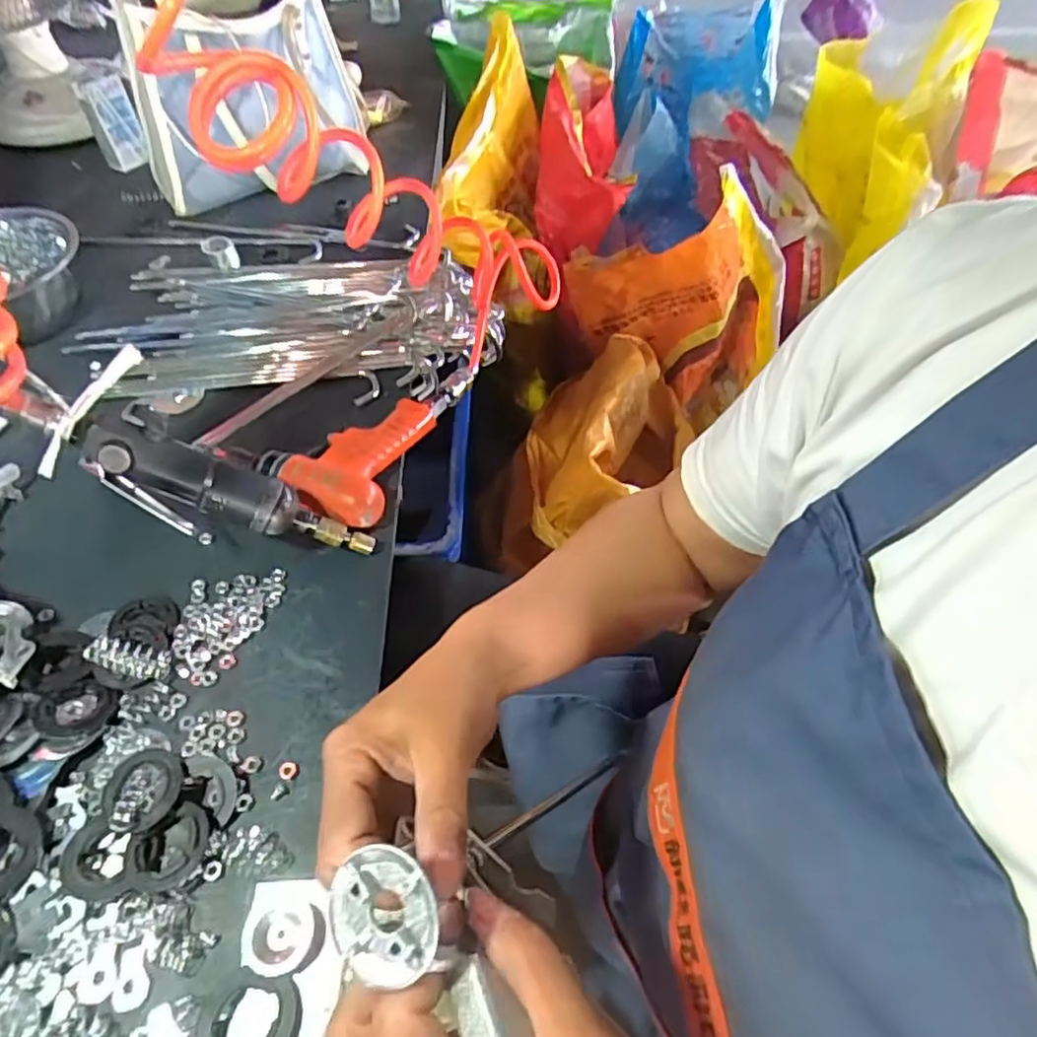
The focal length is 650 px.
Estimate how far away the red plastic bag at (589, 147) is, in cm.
101.0
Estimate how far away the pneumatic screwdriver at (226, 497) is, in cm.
47.3
